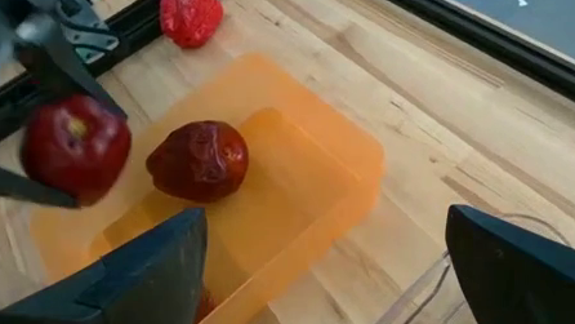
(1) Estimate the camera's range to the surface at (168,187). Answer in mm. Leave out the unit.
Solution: 374
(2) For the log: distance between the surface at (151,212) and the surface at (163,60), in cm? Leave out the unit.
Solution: 22.3
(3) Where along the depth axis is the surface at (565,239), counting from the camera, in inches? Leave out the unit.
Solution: 12.2
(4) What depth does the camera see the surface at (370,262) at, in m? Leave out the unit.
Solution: 0.337
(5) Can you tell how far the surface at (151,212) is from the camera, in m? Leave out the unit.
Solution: 0.410
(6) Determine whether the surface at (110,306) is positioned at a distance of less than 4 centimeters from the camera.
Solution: No.
